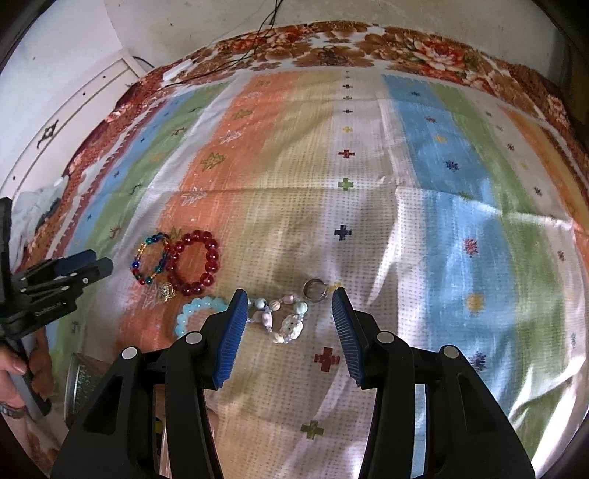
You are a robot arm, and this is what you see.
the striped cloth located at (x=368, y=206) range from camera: 8.7 inches.
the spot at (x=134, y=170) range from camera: 14.0 inches.
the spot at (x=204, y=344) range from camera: 2.9 inches.
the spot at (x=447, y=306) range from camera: 6.4 inches.
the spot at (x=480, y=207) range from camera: 7.7 inches.
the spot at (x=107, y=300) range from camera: 8.4 inches.
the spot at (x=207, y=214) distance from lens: 10.2 inches.
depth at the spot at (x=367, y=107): 12.7 inches.
